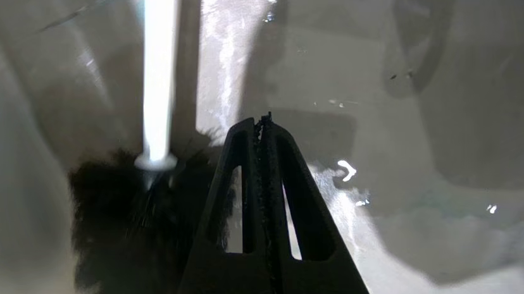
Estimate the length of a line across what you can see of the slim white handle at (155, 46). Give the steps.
True span: about 1.5 cm
Opposite edges: (144, 46), (175, 47)
Span in pixels = sqrt((175 - 144)^2 + (47 - 46)^2) = 31 px
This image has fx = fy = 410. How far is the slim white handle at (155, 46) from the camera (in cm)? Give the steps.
Depth = focal length * true span / span in pixels = 410 * 1.5 / 31 = 19.8 cm
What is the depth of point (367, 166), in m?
0.199
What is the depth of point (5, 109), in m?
0.232
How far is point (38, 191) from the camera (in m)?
0.241
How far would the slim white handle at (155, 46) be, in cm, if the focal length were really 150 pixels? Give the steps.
Depth = focal length * true span / span in pixels = 150 * 1.5 / 31 = 7.3 cm
